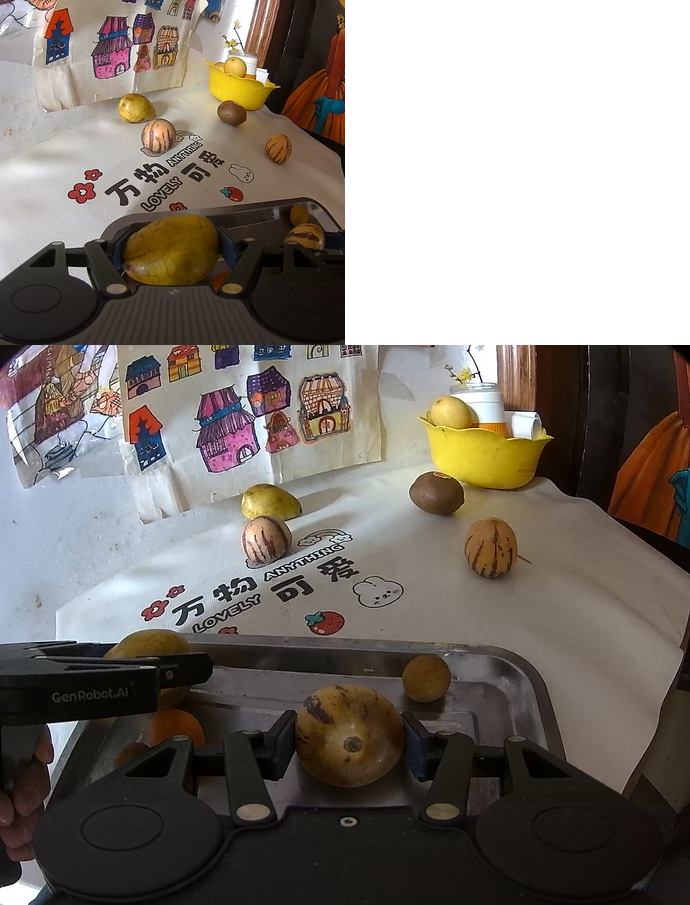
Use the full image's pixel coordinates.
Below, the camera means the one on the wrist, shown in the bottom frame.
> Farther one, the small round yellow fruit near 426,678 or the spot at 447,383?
Looks like the spot at 447,383.
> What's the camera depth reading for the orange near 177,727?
Estimated at 0.156 metres.
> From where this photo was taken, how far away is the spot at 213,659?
0.219 metres.
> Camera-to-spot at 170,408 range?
It's about 0.261 metres away.
